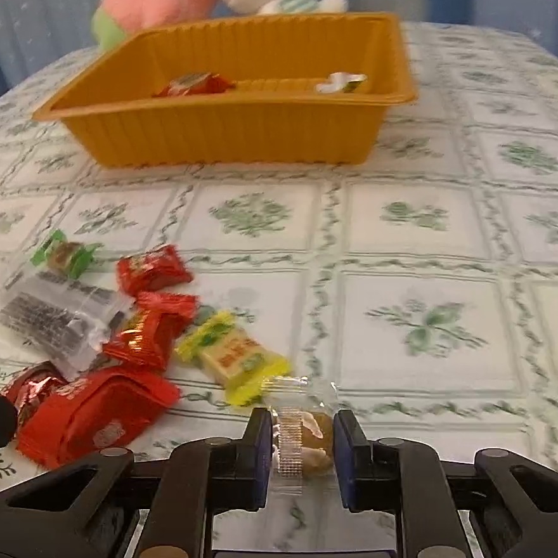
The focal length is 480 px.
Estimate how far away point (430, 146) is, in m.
0.337
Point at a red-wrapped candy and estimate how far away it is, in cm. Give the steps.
Position in the image: (153, 271)
Endpoints: (117, 279), (182, 261)
Apparent size = sqrt((182 - 117)^2 + (279 - 261)^2) = 67 px
Physical size: about 3.6 cm
Distance from the camera = focal length * physical size / apparent size = 480 * 3.6 / 67 = 25.8 cm
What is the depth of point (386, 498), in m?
0.089
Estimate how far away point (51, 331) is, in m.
0.208
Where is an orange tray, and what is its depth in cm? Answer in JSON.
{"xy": [276, 59], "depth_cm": 42.2}
